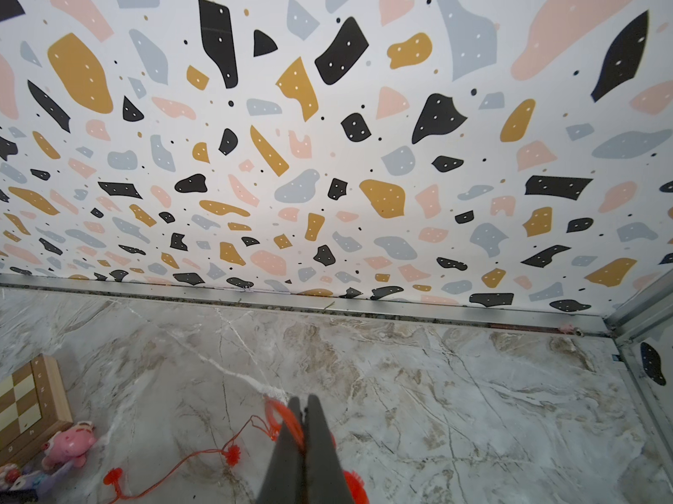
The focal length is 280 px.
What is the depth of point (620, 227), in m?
0.30
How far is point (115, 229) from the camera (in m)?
0.45
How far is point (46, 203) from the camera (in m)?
0.42
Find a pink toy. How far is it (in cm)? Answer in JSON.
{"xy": [70, 443], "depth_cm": 35.0}
